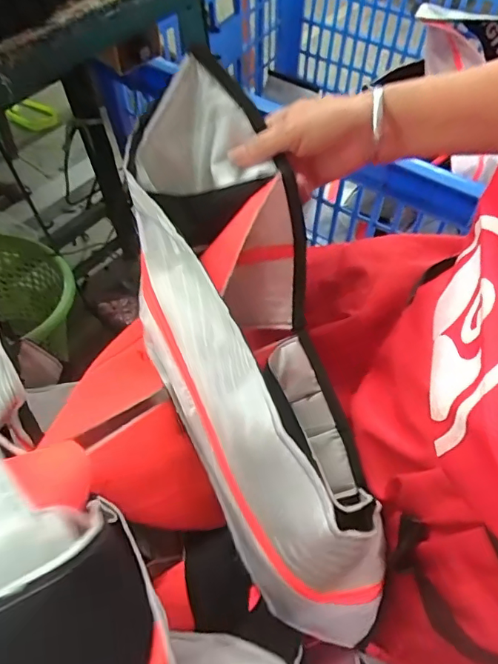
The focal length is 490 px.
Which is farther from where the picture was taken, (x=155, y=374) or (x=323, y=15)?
(x=323, y=15)

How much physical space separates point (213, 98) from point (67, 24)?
0.529 ft

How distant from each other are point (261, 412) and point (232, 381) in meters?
0.032

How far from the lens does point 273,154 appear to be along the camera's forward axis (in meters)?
0.401

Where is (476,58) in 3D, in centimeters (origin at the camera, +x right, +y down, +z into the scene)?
(43.3, -52.0, 93.3)

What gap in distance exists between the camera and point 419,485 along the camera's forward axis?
1.094ft

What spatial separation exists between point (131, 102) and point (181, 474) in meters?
0.680

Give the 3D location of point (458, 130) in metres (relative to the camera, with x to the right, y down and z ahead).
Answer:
(0.165, -0.158, 0.386)

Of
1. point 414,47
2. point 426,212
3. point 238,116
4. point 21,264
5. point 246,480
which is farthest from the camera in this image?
point 414,47

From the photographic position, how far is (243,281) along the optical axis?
423 mm

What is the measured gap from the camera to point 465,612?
0.310m

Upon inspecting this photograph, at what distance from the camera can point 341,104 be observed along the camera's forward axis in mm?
386

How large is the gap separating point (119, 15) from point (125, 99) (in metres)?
0.355

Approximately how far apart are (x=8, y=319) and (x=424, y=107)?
2.841 feet

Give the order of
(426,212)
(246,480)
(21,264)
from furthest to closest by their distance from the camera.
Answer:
(21,264) > (426,212) > (246,480)

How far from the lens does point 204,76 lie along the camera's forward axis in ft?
1.318

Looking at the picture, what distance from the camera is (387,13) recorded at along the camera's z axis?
104.2 cm

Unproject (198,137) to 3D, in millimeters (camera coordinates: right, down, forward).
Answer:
(-43, -165, 416)

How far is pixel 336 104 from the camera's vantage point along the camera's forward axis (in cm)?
38.5

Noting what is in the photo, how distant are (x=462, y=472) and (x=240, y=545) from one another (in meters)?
0.192

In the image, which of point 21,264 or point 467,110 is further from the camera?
point 21,264

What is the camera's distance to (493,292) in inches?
9.55

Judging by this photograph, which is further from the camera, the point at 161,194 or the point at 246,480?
the point at 161,194
